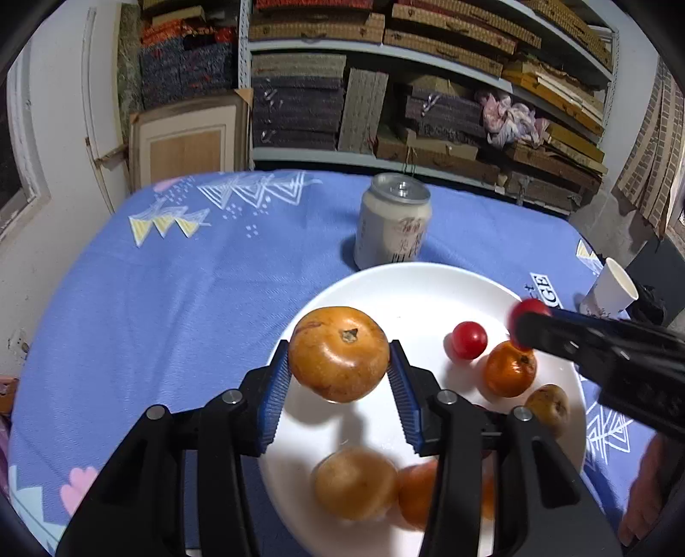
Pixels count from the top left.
<question>From where this photo was taken, how far away is pixel [549, 221]? In m, please. Reply in plain English.</question>
<answer>About 0.401m from the camera.</answer>
<question>Is it more than 0.06m from the camera to pixel [154, 400]?</question>
<answer>yes</answer>
<question>Which lies at a shorter distance from the camera: pixel [291, 69] or pixel [463, 166]? Reply in plain English.</question>
<answer>The closer one is pixel [291, 69].</answer>
<question>Pixel [434, 139] or pixel [320, 318]: which one is nearer the camera? Reply in plain English.</question>
<answer>Going with pixel [320, 318].</answer>
